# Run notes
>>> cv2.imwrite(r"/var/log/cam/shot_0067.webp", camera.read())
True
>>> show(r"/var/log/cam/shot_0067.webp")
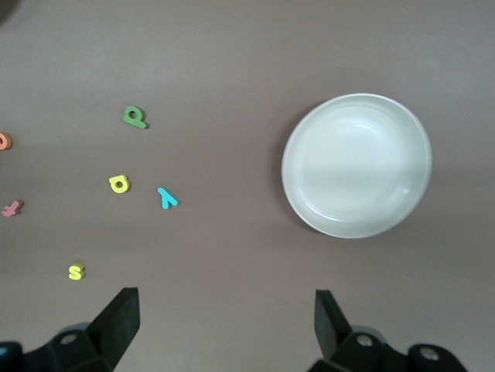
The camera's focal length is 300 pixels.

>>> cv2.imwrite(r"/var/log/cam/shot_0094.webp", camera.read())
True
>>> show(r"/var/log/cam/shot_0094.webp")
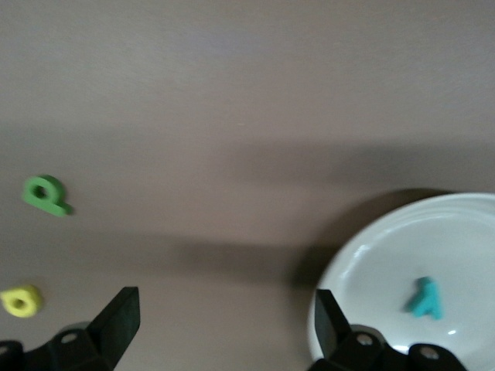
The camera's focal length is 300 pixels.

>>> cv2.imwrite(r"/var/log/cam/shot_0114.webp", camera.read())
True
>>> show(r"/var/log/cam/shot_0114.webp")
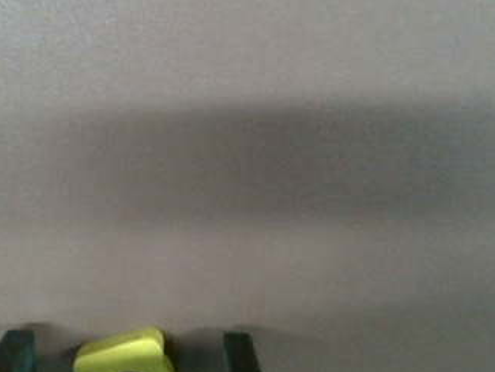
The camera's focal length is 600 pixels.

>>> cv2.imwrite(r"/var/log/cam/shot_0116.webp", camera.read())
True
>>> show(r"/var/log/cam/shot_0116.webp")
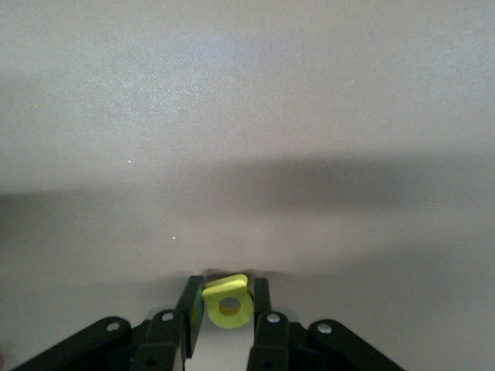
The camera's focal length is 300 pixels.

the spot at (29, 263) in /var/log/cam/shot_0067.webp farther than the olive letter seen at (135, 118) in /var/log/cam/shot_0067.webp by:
6.9 centimetres
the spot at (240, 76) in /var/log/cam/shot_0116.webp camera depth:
15.1 centimetres
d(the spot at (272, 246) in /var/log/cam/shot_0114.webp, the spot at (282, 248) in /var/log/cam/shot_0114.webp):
0.3 centimetres
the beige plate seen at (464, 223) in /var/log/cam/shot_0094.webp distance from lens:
21.4 centimetres
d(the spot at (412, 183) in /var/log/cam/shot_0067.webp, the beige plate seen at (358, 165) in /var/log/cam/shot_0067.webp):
7.9 centimetres
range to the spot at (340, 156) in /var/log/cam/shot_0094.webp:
21.3 centimetres
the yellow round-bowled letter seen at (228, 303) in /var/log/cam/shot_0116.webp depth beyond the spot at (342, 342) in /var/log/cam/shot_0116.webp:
6.1 centimetres
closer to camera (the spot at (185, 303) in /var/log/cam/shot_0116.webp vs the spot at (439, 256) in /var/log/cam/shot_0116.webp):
The spot at (185, 303) in /var/log/cam/shot_0116.webp
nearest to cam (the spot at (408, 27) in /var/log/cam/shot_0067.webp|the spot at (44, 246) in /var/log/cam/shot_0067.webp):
The spot at (408, 27) in /var/log/cam/shot_0067.webp
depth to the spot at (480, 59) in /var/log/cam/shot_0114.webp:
15.5 centimetres
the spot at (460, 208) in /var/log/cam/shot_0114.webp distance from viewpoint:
16.3 centimetres
